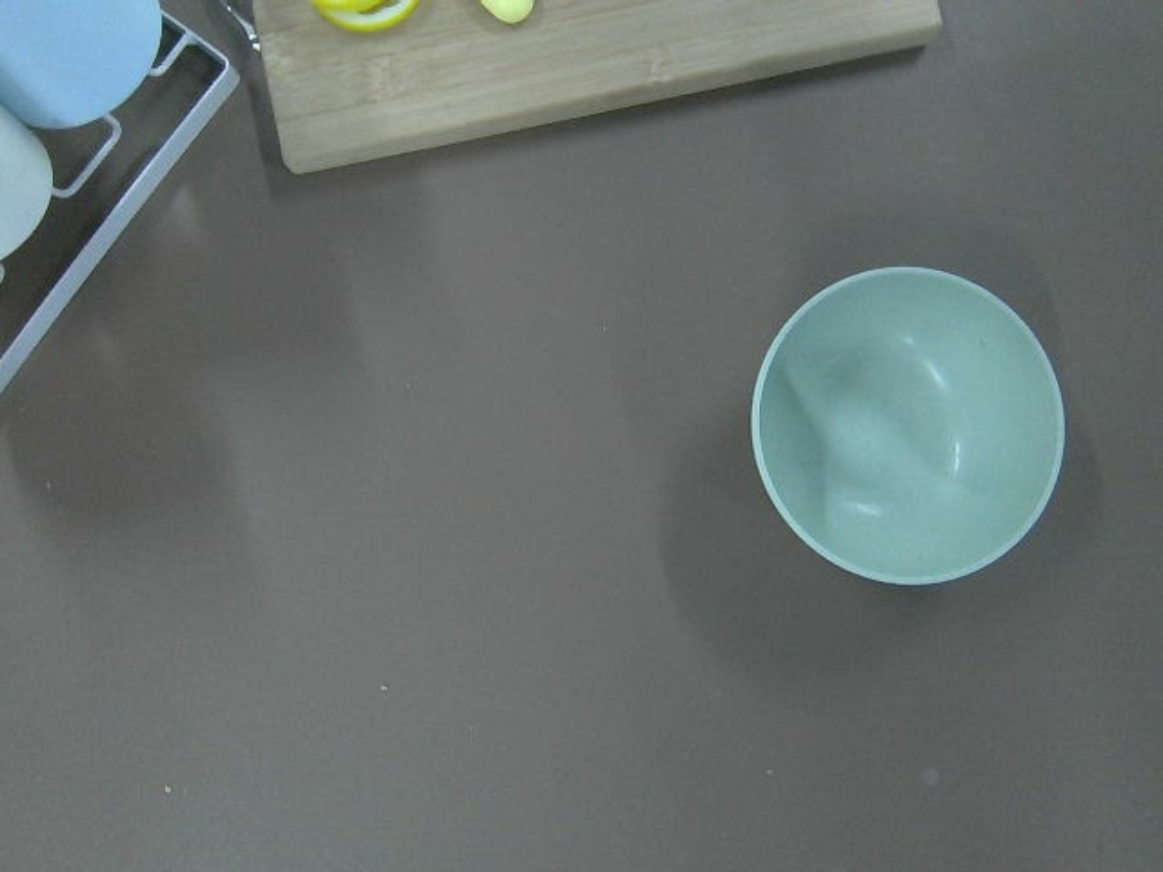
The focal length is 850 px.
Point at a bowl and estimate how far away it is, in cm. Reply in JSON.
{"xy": [911, 422], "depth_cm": 41.6}
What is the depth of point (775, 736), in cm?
40.6
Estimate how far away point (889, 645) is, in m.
0.412
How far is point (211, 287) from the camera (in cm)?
41.0
